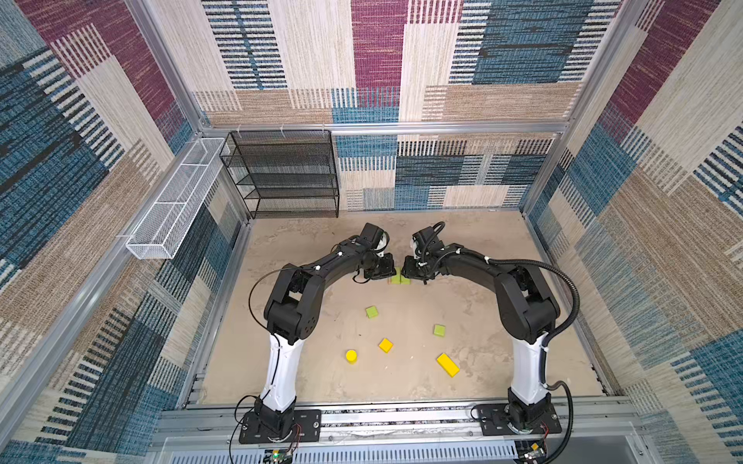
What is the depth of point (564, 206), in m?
1.024
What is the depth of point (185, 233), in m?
0.718
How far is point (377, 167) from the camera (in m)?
1.110
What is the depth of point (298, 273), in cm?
59.3
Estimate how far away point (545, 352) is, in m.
0.565
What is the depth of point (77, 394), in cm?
55.9
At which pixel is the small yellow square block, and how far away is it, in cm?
(386, 345), 87.3 cm
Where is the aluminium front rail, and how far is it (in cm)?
(608, 432), 73.9 cm
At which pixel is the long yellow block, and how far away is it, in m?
(444, 360), 0.846 m
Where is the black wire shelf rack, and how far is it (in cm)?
(278, 175), 112.6 cm
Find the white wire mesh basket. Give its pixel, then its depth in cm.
(167, 217), 75.3 cm
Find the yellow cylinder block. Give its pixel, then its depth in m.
(352, 357), 0.835 m
